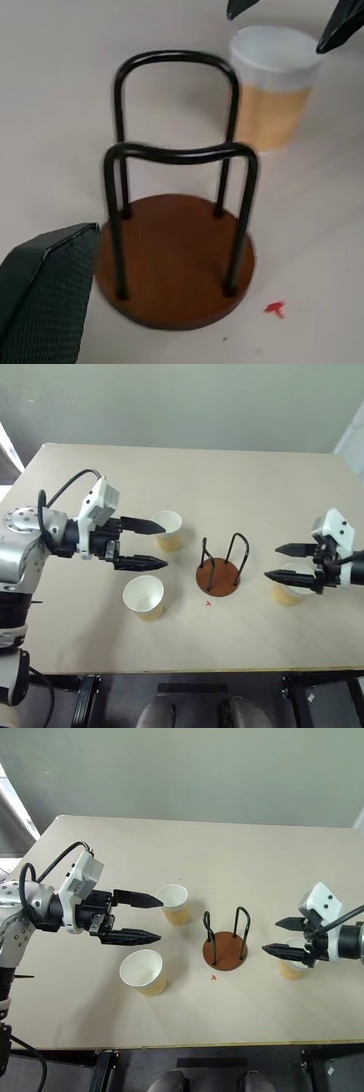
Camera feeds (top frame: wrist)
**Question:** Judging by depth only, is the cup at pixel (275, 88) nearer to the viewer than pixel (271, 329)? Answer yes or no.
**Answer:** No

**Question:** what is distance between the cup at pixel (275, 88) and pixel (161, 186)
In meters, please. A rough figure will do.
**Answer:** 0.11 m

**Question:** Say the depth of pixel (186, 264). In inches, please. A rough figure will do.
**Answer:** 11 in

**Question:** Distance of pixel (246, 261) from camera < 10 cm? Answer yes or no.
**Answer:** No

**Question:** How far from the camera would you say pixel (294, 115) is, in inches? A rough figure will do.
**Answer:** 14 in

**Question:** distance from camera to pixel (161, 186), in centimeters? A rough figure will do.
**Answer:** 34 cm

